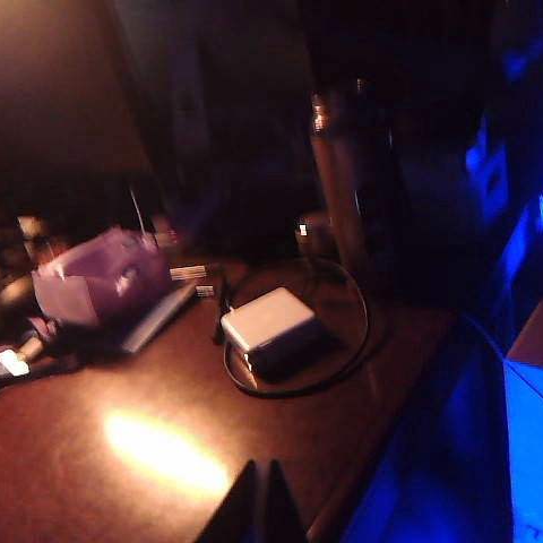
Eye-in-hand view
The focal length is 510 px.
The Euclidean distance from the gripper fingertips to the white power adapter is 41 cm.
